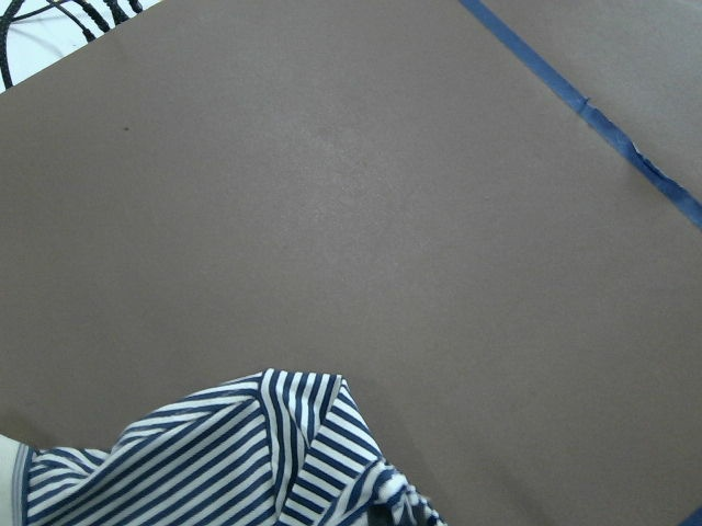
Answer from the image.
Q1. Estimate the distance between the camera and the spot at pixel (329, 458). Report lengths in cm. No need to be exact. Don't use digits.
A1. Twenty-one centimetres

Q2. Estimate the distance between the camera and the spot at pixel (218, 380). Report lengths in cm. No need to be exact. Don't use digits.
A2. Twenty-four centimetres

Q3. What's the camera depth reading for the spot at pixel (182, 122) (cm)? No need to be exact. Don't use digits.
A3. Thirty centimetres

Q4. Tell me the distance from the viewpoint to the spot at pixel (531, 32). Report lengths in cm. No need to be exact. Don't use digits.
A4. Thirty centimetres

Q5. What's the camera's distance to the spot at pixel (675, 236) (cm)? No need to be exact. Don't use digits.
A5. Twenty-five centimetres

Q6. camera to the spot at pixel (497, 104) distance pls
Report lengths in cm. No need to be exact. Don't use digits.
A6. Twenty-eight centimetres

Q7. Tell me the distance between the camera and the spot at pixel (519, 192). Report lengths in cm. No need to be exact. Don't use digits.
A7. Twenty-six centimetres

